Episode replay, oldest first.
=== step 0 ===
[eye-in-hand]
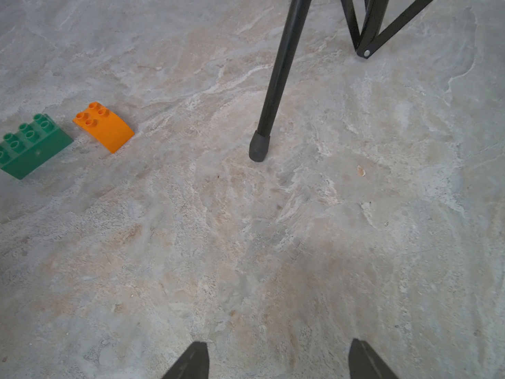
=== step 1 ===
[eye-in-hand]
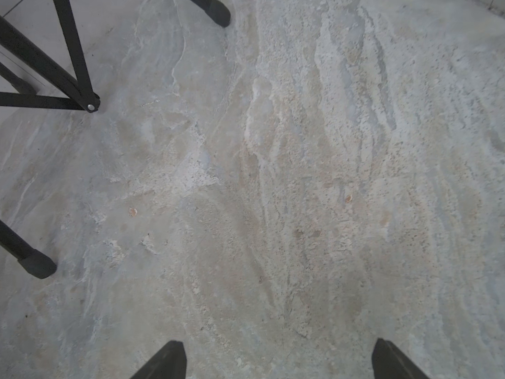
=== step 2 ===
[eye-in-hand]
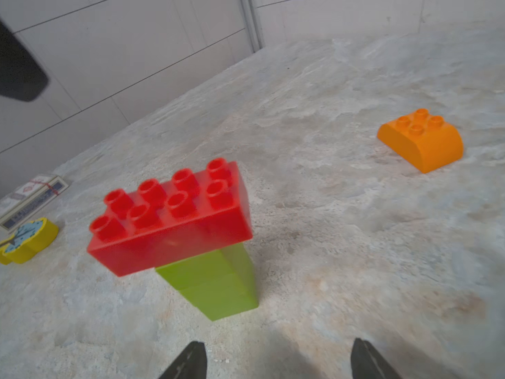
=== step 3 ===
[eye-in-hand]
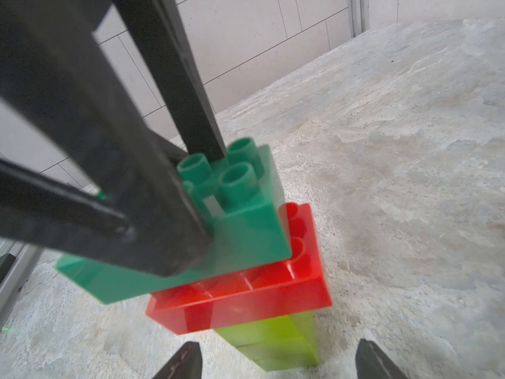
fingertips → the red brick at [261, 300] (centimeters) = 3
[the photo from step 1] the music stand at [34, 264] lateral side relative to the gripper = left
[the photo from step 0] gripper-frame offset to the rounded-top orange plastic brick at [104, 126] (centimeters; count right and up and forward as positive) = -18, 6, 19
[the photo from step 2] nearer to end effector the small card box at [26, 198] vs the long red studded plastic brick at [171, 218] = long red studded plastic brick
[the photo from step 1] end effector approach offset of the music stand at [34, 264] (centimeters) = 11
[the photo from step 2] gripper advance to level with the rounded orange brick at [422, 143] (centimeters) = 12
